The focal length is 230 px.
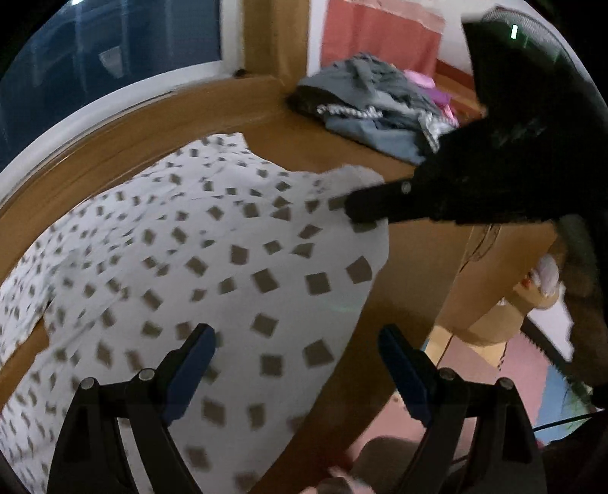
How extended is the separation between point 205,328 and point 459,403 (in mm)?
109

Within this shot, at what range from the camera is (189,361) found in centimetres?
7.9

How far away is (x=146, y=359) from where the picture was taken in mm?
112

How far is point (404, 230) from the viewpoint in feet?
0.706

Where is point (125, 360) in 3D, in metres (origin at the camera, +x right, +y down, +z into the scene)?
(-0.113, 0.067, 0.107)

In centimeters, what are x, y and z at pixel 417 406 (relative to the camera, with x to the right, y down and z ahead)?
(4.1, 5.3, 6.3)

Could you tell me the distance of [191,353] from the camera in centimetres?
8.3

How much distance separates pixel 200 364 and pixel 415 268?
177mm

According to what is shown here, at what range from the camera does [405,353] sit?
0.083m

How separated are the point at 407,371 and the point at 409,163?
363 millimetres

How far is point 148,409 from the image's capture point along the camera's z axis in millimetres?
49

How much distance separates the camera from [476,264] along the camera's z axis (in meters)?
0.669

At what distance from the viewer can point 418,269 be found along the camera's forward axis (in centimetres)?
18.4

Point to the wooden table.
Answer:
[418,243]
